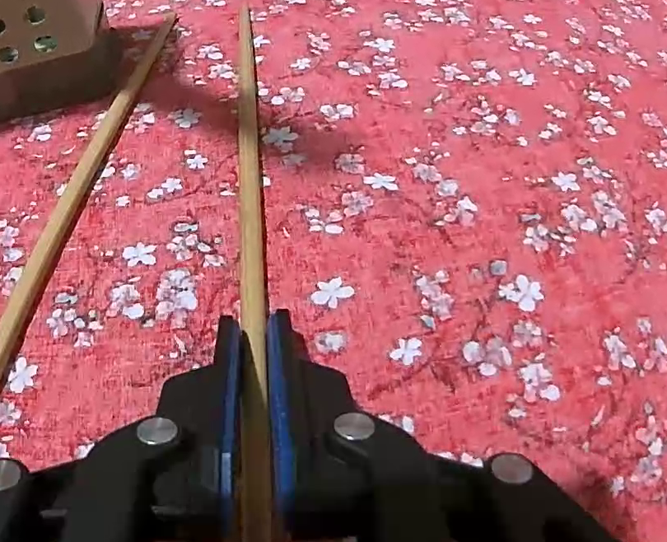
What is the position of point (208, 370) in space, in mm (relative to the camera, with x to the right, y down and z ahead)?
(-24, 20, 98)

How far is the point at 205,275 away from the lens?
144 millimetres

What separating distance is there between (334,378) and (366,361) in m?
0.03

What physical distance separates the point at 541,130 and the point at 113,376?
0.17m

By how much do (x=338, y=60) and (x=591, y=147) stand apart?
0.11m

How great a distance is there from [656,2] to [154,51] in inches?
12.83

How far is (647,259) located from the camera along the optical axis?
149 millimetres

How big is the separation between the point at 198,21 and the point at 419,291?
0.17m

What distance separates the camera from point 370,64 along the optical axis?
201 millimetres

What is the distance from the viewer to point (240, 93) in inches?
7.42

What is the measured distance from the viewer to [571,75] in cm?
20.5

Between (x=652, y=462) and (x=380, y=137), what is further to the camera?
(x=380, y=137)

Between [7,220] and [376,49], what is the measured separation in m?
0.17

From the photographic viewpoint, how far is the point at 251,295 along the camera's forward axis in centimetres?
13.5

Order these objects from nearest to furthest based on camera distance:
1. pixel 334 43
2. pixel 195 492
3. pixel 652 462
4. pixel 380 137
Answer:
pixel 195 492, pixel 652 462, pixel 380 137, pixel 334 43

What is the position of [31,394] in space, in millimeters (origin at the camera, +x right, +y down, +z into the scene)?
(-81, 37, 120)

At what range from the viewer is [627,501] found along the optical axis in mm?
108

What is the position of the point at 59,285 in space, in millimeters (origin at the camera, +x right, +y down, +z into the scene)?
(-83, 6, 139)

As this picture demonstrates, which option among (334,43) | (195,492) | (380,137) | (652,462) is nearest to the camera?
(195,492)

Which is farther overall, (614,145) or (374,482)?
(614,145)

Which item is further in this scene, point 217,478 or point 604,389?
point 604,389

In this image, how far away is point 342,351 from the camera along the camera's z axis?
0.13 metres

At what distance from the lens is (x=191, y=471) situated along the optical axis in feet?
0.24
